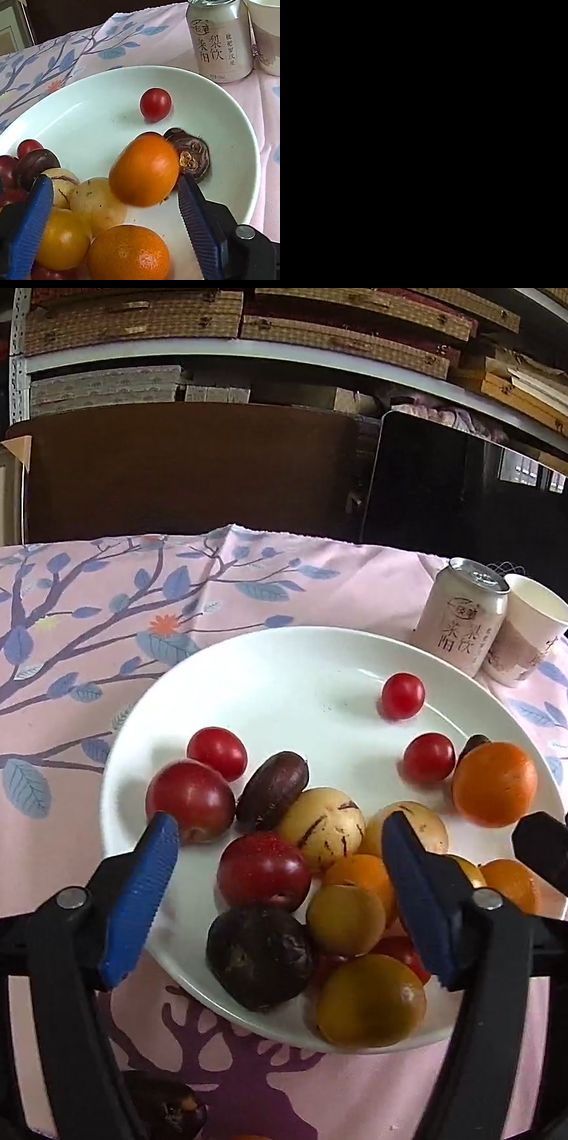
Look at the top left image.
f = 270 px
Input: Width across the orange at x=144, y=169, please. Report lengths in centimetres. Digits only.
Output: 4.0
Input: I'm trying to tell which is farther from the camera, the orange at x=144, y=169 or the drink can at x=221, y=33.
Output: drink can
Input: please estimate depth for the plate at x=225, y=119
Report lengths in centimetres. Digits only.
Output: 20.0
